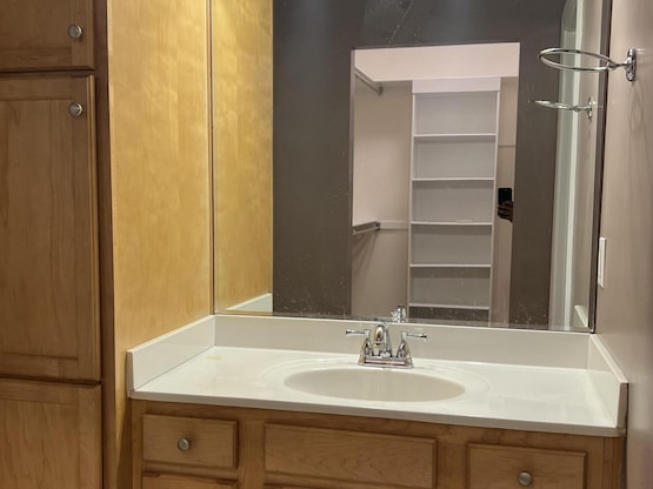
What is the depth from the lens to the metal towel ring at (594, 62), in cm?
157.9
